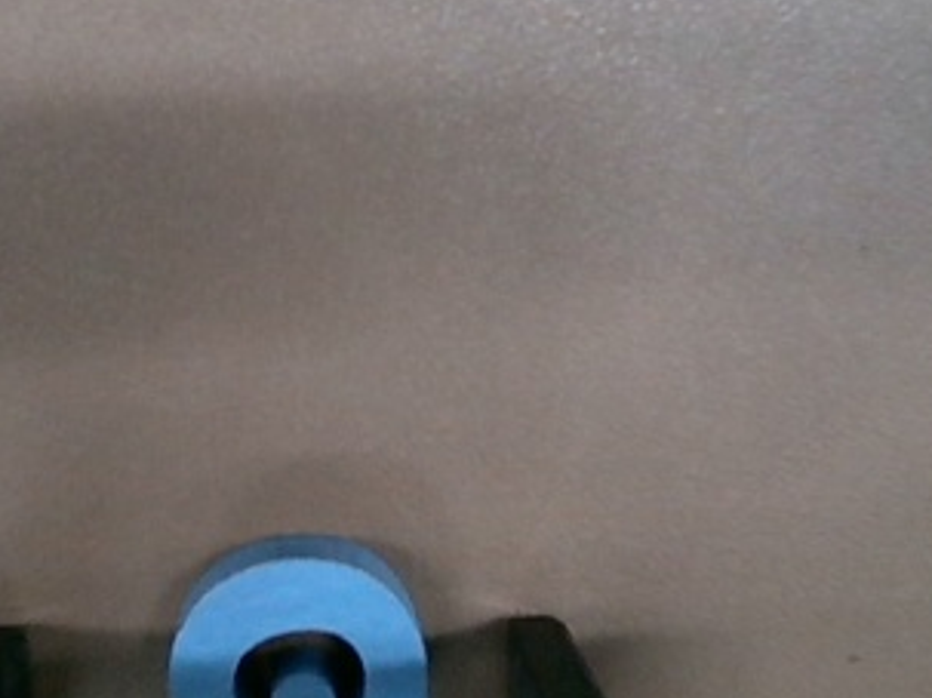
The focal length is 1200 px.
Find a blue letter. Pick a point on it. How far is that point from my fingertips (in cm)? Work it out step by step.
Where the fingertips would meet: pixel (267, 662), depth ≈ 16.4 cm
Blue letter: pixel (296, 668), depth ≈ 14.0 cm
Ahead = object depth - fingertip depth = 14.0 - 16.4 = -2.4 cm
Right of the fingertips ≈ 0.5 cm
Down from the fingertips ≈ -0.8 cm
Distance = sqrt(ahead^2 + right^2 + down^2) = sqrt((-2.4)^2 + 0.5^2 + (-0.8)^2) = 2.6 cm
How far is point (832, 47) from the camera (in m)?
0.138
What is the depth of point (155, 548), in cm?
14.5
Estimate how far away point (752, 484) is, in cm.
14.5
